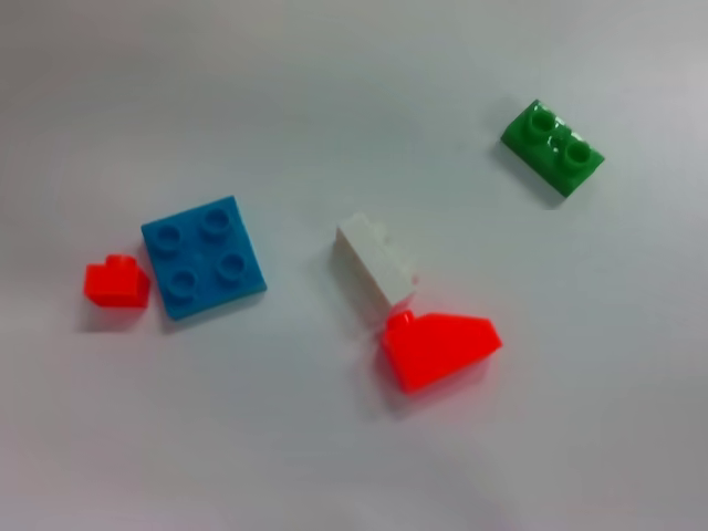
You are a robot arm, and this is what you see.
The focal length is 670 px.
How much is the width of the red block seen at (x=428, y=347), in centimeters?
1.9 centimeters
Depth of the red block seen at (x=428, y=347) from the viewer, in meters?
0.201 meters
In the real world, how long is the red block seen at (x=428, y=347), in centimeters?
3.1 centimeters
